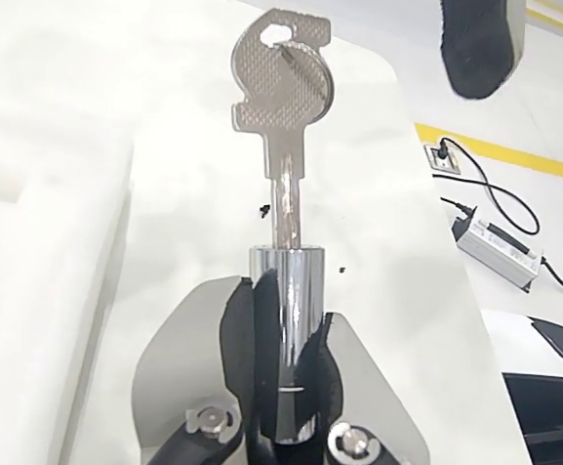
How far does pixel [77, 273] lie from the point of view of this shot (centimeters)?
22.7cm
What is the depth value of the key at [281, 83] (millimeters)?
118mm
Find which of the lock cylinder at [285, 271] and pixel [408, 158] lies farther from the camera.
pixel [408, 158]
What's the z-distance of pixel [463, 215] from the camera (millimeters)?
1515mm
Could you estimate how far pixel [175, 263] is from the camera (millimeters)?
302mm
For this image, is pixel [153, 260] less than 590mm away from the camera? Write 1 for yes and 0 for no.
1
